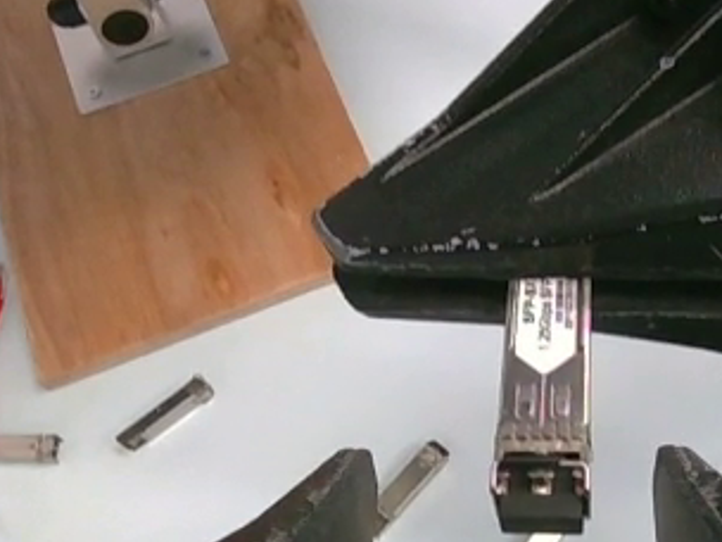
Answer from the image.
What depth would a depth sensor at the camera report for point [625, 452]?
around 19.3 in
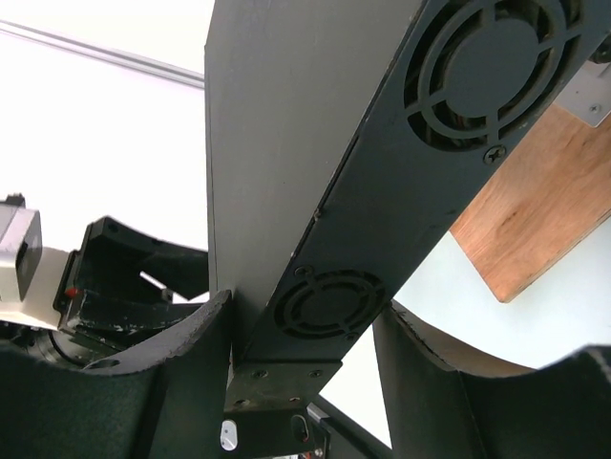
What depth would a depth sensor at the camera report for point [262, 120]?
around 5.9 in
